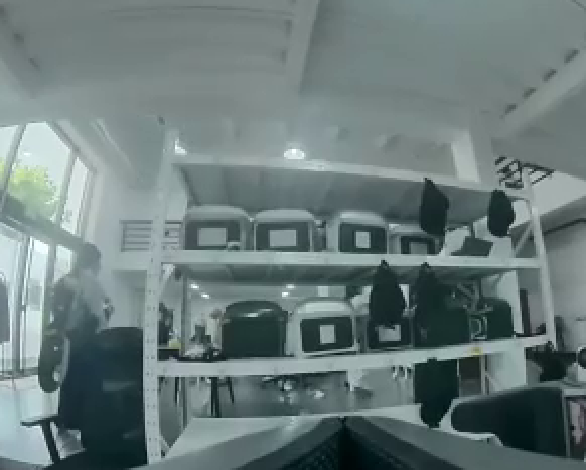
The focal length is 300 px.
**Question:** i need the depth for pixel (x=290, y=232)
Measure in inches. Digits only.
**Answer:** 51.5

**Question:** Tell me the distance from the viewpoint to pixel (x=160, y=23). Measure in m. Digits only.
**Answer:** 1.617

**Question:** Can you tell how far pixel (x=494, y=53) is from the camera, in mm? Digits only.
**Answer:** 1687

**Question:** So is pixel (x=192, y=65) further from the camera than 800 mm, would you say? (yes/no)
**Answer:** yes

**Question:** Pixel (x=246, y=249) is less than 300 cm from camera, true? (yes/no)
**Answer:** yes

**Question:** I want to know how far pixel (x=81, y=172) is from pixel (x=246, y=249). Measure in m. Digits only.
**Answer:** 6.121

